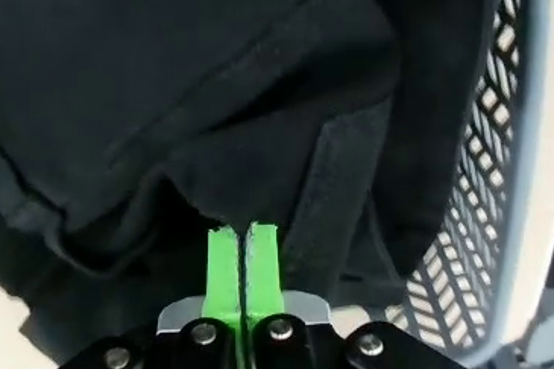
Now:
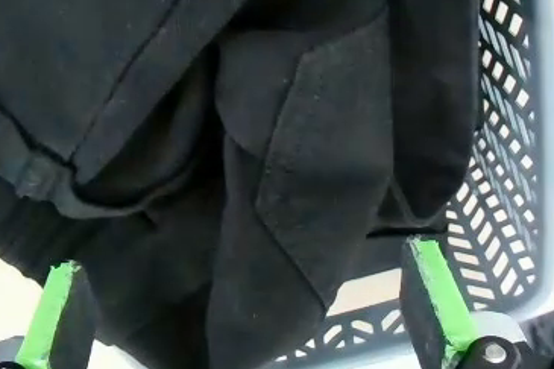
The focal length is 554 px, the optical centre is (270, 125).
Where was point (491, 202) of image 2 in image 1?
[450, 256]
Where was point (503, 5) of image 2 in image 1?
[492, 91]
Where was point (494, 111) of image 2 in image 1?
[465, 176]
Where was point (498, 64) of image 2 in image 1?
[478, 138]
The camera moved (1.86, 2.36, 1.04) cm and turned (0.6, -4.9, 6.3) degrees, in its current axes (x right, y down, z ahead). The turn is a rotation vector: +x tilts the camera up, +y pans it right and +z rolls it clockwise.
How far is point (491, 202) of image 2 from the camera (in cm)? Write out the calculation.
Same point in image 1: (450, 256)
Lens distortion: too large to triangulate
Depth by eye ≈ 31.4 cm
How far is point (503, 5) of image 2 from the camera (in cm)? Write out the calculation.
Same point in image 1: (492, 91)
Lens distortion: too large to triangulate
Depth by eye ≈ 20.0 cm
